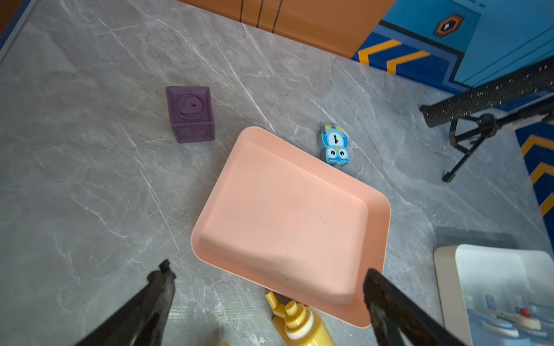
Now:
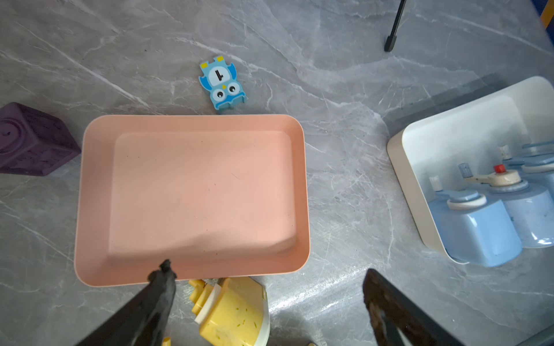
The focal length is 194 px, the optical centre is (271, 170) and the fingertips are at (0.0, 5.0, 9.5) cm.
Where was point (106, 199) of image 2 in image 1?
[220, 186]
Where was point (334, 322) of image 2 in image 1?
out of view
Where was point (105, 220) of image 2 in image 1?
[212, 203]
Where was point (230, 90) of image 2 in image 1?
[340, 153]
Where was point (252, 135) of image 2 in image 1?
[341, 193]
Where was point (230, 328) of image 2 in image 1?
out of view
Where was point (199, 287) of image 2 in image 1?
[298, 305]
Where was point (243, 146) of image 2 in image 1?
[333, 198]
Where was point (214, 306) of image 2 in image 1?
[316, 329]
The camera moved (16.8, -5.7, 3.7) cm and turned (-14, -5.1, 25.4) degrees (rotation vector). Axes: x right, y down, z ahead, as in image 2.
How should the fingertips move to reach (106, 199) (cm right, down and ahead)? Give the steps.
In image 1: (220, 186)
Lens distortion: small
With the camera's turn undone = (220, 186) rotated by (14, 5.1, -25.4) degrees = (239, 156)
Disparity in x = 239 − 106 = 133 px
Pixels from centre = 239 − 271 = -32 px
Depth = (focal length × move right − pixels from centre × move ahead) ÷ disparity = (194 × 16.8 − (-32) × 3.7) ÷ 133 = (3259.2 − (-118.4)) ÷ 133 = 3377.6 ÷ 133 = 25.4 cm
Right of the camera ≈ -21.6 cm
Down from the camera ≈ 3.6 cm
From the fingertips = (right, down, depth) − fingertips = (-21.6, 3.6, 25.4) − (0.0, 5.0, 9.5) = (-21.6, -1.4, 15.9) cm
Between the fingers? no
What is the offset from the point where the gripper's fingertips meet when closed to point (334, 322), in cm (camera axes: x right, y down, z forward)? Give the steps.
In image 1: out of view, so can't triangulate
Depth by eye ≈ 26.7 cm
Right of the camera ≈ 8.7 cm
Down from the camera ≈ 19.7 cm
From the fingertips = (right, down, depth) − fingertips = (8.7, 19.7, 26.7) − (0.0, 5.0, 9.5) = (8.7, 14.7, 17.2) cm
Between the fingers? no
